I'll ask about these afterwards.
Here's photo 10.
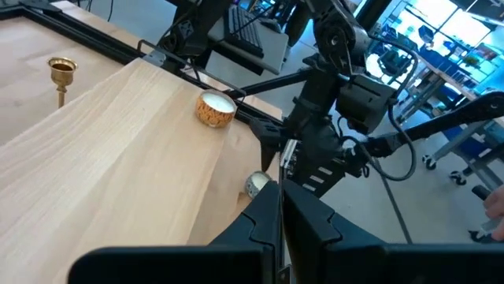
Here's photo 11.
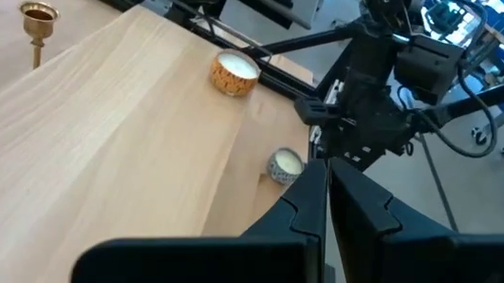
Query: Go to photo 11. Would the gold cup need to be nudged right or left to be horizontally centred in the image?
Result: right
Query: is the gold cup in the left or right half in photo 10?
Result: left
